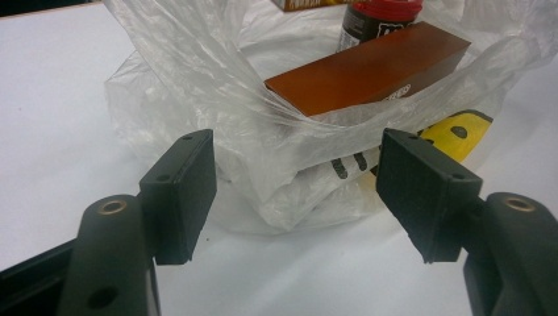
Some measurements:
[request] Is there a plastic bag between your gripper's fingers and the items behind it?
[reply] Yes, a see-through plastic bag is there.
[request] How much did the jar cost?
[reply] Can't tell from the photo.
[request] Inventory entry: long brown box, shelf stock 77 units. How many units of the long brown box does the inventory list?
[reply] 77 units
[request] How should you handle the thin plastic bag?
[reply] Gently, so it doesn't tear.
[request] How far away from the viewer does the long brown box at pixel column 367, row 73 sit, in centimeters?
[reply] It's roughly 19.1 centimetres from the lens.
